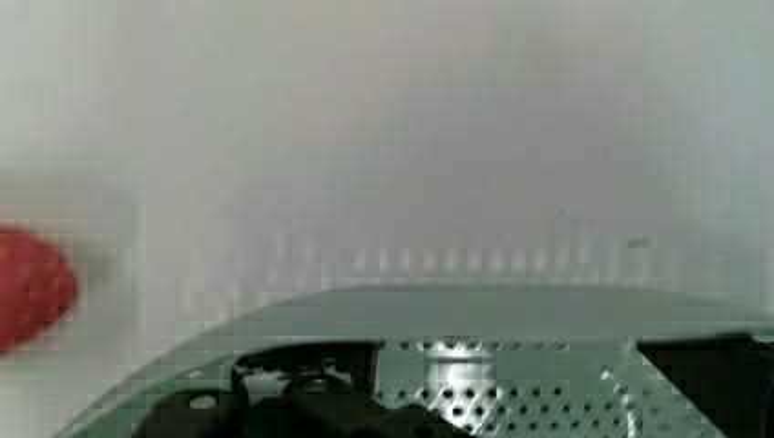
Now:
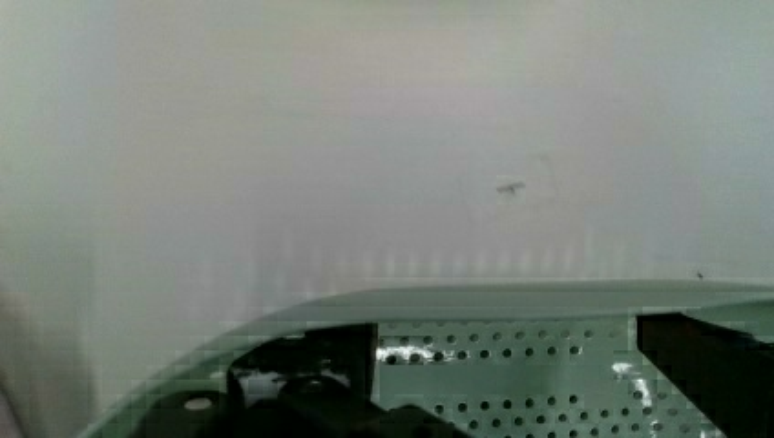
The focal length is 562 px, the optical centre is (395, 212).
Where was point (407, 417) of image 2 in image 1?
on the gripper
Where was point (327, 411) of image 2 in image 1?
on the gripper
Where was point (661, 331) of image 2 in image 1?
moved
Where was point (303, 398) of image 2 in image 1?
on the gripper
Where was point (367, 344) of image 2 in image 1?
on the gripper
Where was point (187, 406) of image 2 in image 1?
on the gripper
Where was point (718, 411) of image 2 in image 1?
on the gripper
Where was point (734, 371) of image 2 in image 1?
on the gripper
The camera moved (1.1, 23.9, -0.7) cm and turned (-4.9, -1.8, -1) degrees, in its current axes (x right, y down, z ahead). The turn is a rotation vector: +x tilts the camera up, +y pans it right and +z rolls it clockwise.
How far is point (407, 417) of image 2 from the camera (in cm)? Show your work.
Same point in image 1: it moves with the camera, so can't triangulate
Depth ≈ 8.4 cm
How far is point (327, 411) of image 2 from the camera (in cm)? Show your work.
Same point in image 1: it moves with the camera, so can't triangulate
Depth ≈ 9.4 cm
